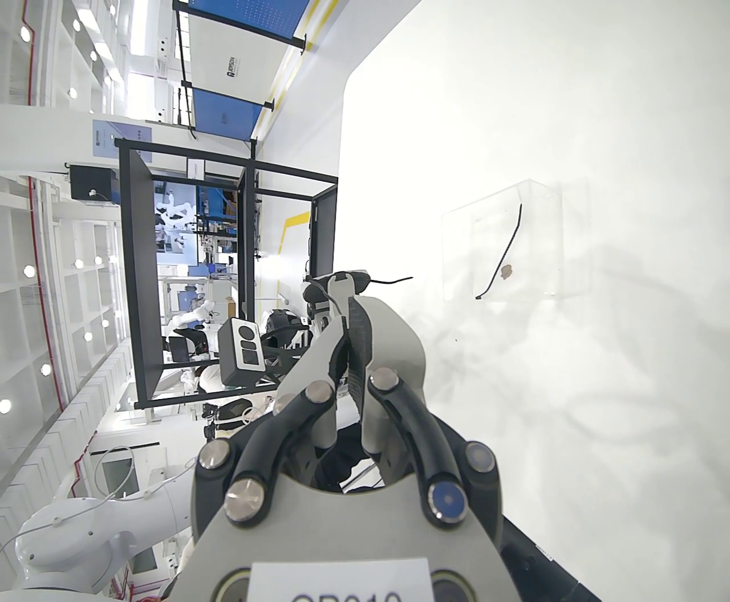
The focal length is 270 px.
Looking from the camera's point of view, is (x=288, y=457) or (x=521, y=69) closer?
(x=288, y=457)

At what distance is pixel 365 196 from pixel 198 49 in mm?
2680

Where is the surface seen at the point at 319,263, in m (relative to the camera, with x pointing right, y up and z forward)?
(-0.159, 0.117, 1.174)

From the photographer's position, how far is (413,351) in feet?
0.316

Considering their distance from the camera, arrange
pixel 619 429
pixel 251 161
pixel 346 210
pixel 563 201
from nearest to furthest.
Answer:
pixel 619 429
pixel 563 201
pixel 346 210
pixel 251 161

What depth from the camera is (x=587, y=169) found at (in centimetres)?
20.5

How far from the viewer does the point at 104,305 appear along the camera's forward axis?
3876 mm

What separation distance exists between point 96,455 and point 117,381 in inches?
36.18

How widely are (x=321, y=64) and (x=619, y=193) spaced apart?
2438 millimetres

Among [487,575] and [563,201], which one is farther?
[563,201]

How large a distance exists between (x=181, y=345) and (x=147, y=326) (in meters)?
1.402

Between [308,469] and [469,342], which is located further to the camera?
[469,342]

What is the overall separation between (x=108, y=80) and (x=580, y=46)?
543.0 cm

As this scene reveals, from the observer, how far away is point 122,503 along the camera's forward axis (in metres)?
0.400

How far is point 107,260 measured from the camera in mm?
3855

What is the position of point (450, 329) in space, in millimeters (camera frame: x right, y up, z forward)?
(114, -47, 333)

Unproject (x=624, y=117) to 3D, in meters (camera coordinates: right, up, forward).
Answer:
(0.198, 0.128, 0.179)

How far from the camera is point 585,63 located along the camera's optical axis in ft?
0.654

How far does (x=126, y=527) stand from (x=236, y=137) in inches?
155.46

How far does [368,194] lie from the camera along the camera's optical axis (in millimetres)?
498

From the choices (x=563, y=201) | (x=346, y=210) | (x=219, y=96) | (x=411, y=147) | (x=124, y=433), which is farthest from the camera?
(x=124, y=433)

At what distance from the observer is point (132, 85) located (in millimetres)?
3472

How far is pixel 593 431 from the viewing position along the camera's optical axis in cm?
20.0
